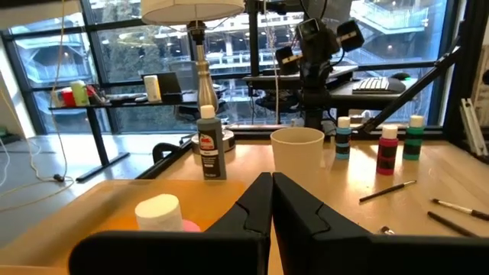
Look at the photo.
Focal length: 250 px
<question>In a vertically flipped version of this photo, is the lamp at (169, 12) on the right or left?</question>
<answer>left</answer>
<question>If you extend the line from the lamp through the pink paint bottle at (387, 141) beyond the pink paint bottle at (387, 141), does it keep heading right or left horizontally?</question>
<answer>right</answer>
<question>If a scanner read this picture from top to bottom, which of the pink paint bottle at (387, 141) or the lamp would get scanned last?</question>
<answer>the pink paint bottle</answer>
